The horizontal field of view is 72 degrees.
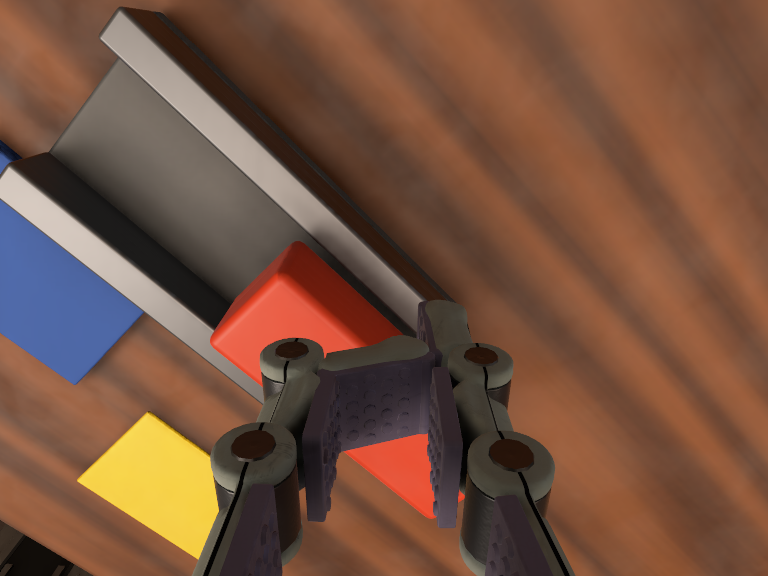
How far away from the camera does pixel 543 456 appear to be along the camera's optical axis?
9.1 centimetres

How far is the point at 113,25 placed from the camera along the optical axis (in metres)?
0.195

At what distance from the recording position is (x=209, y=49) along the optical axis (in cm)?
23.2

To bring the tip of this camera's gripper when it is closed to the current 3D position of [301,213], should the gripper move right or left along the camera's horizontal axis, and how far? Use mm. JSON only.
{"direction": "left", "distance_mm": 39}

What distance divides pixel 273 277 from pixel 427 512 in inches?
5.02

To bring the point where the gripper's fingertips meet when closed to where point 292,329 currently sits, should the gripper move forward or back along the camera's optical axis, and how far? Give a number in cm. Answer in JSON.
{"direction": "forward", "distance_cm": 5.9}

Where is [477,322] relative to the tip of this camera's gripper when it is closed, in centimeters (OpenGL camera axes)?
(4.6, 0.2, -14.6)

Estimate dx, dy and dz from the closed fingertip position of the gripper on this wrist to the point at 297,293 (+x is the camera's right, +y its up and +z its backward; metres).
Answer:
(-0.036, 0.019, -0.054)

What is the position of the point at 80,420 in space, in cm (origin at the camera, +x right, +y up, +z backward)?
(-18.5, -8.1, -32.0)

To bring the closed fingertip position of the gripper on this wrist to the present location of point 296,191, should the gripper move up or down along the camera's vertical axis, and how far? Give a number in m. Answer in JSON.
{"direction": "up", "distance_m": 0.061}

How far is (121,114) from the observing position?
9.25 inches

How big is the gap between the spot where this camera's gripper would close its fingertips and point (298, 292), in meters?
0.067

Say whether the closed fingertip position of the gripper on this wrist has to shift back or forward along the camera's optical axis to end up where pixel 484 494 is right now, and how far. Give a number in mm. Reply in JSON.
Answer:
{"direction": "back", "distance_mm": 50}

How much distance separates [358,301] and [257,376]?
0.052 m

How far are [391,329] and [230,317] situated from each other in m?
0.070

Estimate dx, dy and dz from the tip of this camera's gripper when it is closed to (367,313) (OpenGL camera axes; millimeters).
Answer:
(-11, 10, -85)

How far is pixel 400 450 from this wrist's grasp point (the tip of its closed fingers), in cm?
9.5

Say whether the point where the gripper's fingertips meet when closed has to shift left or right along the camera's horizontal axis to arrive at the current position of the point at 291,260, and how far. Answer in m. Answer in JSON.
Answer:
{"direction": "left", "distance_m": 0.040}

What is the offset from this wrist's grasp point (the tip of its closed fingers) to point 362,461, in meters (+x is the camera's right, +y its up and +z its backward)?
(-0.013, -0.053, -0.085)

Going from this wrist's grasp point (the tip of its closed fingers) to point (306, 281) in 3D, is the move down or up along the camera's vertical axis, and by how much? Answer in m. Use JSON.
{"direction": "up", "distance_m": 0.023}
